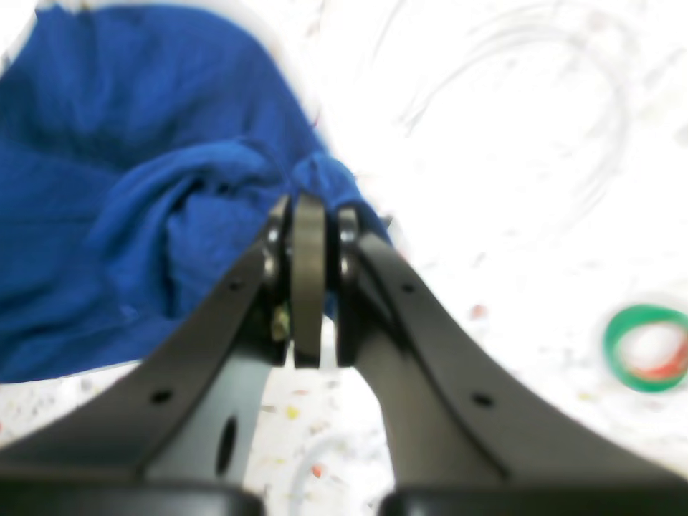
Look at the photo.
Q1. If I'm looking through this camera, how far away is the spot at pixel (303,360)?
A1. ~10.1 centimetres

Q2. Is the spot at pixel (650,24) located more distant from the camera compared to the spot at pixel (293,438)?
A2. no

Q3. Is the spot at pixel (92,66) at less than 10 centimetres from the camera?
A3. no

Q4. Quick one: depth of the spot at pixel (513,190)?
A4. ~25.2 centimetres

